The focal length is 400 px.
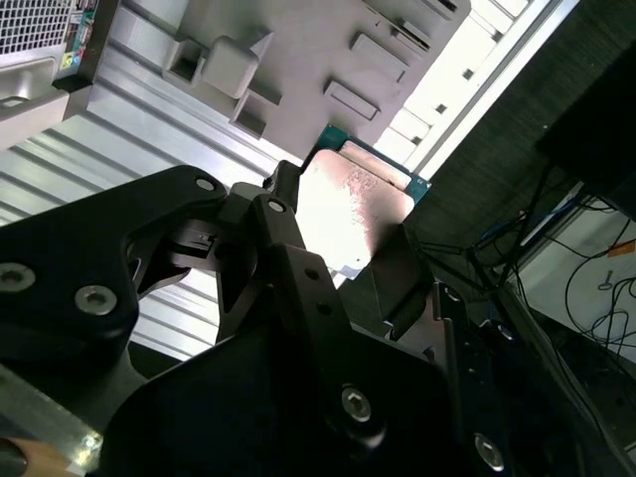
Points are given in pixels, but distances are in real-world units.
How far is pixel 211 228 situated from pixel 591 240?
1540 millimetres

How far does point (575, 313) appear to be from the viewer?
1498 millimetres

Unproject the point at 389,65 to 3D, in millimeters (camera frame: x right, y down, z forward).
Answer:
(67, -157, 362)

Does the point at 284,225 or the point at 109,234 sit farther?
the point at 284,225

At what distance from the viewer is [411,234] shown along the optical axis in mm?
151

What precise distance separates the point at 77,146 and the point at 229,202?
39.6cm

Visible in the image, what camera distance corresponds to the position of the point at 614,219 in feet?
4.151

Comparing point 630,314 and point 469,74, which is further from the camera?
point 630,314

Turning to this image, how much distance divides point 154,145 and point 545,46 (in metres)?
1.176

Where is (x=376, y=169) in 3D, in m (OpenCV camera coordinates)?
(0.021, -0.024, 0.141)

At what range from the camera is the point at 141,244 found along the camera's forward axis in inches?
3.39

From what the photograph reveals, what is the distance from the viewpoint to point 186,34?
0.360 meters

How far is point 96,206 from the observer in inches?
3.22

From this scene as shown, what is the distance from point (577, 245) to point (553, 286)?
18.1cm

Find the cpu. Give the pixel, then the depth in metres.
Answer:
(350, 204), 0.146 metres

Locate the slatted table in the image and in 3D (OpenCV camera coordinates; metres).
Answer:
[150, 149], at (-0.179, -0.093, 0.423)

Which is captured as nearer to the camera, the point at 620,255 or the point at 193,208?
the point at 193,208

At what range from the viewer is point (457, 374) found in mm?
84

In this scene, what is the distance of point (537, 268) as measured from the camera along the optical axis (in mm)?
1376
